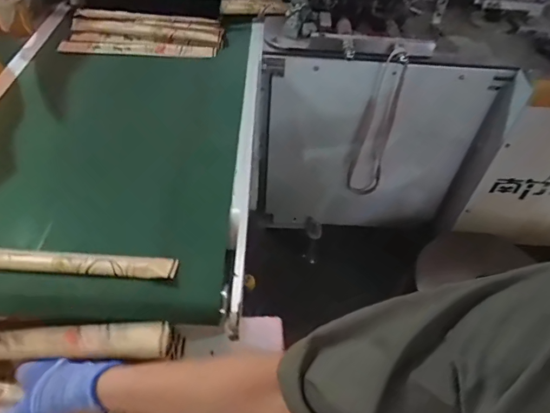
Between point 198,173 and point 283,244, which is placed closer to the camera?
point 198,173

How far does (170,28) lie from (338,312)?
829 millimetres

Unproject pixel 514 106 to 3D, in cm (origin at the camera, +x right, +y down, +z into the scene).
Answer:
(52.5, -21.9, 92.0)

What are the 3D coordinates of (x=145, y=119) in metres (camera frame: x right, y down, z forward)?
(-0.208, -0.140, 0.674)

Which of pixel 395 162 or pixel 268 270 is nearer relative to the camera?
pixel 395 162

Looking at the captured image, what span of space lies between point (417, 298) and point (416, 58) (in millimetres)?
628

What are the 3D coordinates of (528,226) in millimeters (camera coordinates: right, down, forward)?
(656, 51, 1081)

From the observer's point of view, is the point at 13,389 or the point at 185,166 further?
the point at 185,166

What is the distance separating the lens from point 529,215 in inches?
41.46

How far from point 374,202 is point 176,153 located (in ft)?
1.886

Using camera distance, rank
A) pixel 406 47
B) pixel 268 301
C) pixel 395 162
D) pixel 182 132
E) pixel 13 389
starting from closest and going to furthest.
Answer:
pixel 13 389, pixel 182 132, pixel 406 47, pixel 395 162, pixel 268 301

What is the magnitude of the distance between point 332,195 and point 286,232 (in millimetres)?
177

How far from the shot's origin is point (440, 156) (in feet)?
3.352

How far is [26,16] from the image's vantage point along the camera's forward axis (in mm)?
808

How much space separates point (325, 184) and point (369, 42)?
0.378m

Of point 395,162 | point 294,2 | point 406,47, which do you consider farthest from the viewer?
point 395,162

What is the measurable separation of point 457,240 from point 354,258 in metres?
0.271

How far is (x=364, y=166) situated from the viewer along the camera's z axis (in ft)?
3.349

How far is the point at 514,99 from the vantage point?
909 mm

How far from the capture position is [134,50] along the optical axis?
2.567 feet

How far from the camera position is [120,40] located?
0.798 m

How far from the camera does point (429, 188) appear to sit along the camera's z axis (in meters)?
1.076

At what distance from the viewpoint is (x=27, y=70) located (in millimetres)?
728
